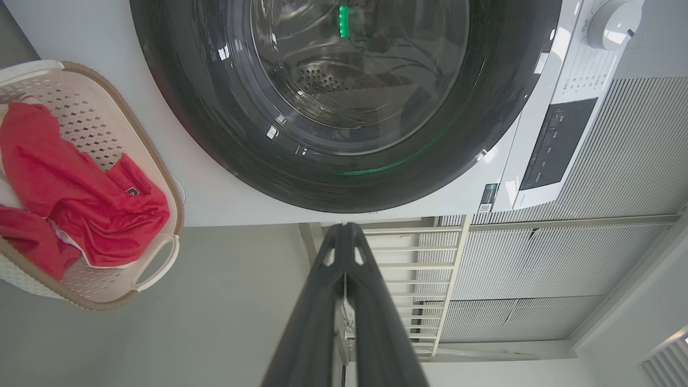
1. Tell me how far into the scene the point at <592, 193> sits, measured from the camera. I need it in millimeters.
1683 mm.
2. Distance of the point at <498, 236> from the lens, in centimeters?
197.5 cm.
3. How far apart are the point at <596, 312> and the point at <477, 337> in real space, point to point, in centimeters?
112.3 cm.
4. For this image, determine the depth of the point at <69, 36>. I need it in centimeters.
32.1 cm.
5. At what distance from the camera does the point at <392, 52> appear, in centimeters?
38.2 cm.
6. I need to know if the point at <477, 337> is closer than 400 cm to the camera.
Yes.
